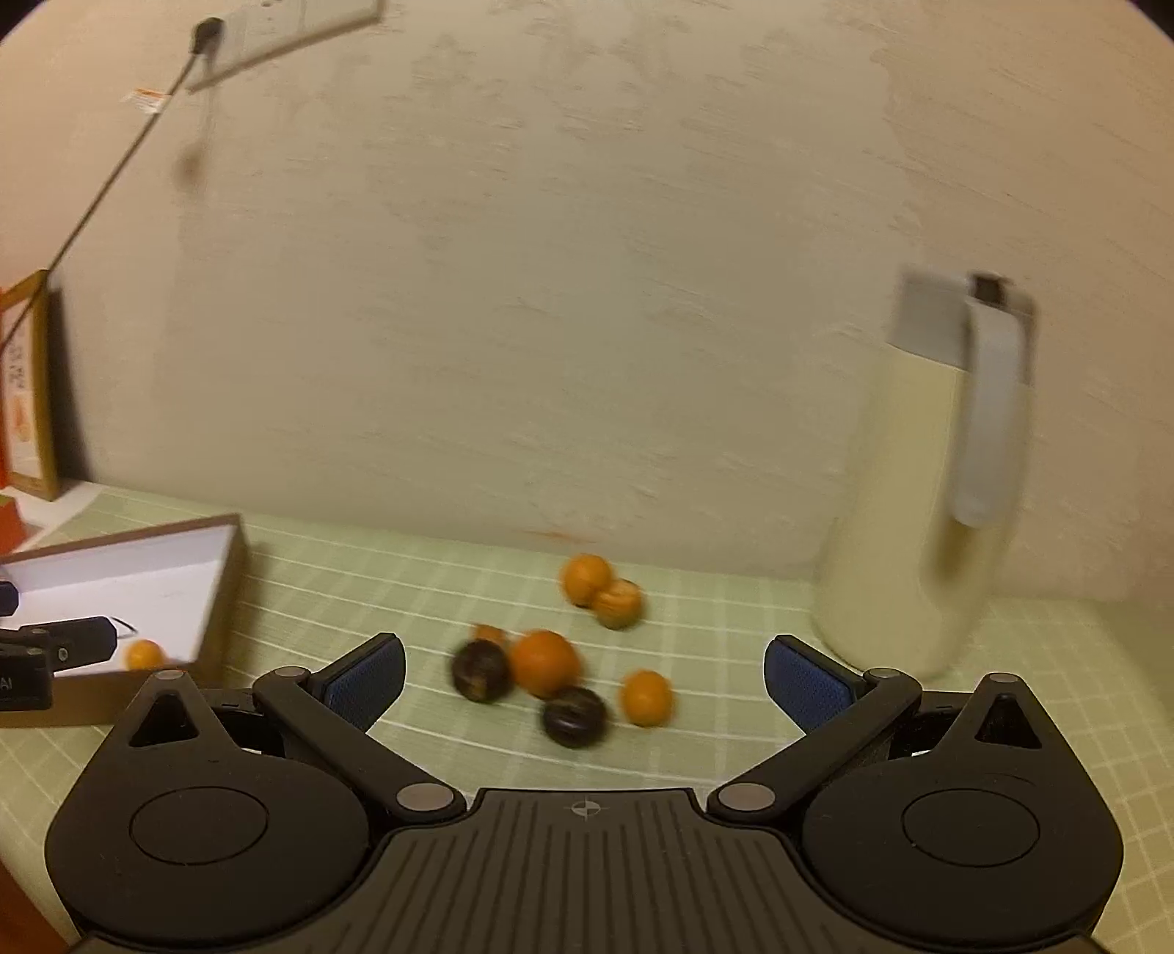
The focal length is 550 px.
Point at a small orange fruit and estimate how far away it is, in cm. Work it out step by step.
Position in the image: (646, 697)
Endpoints: (620, 698), (673, 698)
Size in pixels = 673 - 620 = 53 px
Real size ≈ 3.0 cm
Depth = focal length · real size / size in pixels = 550 · 3.0 / 53 = 31.1 cm
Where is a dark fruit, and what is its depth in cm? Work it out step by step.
Position in the image: (572, 713)
Endpoints: (541, 717), (607, 717)
Size in pixels = 607 - 541 = 66 px
Real size ≈ 3.6 cm
Depth = focal length · real size / size in pixels = 550 · 3.6 / 66 = 30.0 cm
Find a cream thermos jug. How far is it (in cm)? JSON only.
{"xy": [919, 534], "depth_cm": 27.8}
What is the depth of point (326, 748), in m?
0.07
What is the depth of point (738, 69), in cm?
29.5
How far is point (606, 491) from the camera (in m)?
0.46
